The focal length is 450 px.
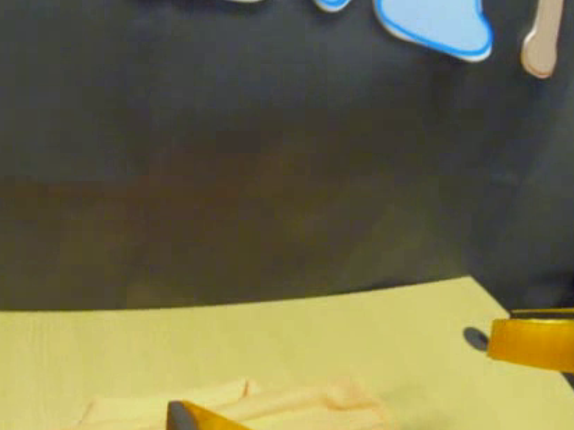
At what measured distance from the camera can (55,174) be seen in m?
0.342

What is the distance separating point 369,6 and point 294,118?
0.161 metres

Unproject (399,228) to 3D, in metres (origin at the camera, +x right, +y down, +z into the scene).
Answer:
(0.162, 0.021, 0.619)

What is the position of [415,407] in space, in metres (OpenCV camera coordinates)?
(0.176, 0.239, 0.470)

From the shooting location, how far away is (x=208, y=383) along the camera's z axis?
418 mm

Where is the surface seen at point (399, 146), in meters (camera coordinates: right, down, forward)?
(0.143, -0.089, 0.531)

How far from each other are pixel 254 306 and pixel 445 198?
1.074 feet

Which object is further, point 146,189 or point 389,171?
point 389,171

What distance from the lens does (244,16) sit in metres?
0.359

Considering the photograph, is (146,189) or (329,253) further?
(329,253)

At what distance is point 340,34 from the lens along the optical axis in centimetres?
41.7

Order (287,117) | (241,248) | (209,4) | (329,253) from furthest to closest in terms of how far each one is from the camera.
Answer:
(329,253), (241,248), (287,117), (209,4)

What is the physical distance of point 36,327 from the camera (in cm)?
39.3

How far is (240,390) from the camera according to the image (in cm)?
41.3

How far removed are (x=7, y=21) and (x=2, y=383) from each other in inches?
14.41

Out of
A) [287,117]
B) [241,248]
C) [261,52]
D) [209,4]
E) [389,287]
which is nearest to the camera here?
[209,4]

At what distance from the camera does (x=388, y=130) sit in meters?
0.508

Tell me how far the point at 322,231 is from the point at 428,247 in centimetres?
24.0

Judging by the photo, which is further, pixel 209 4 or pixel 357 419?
pixel 357 419

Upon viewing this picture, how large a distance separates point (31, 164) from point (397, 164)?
417mm

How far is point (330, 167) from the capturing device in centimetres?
49.1

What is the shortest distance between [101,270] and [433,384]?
441mm

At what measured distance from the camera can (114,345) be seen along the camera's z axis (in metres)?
0.416
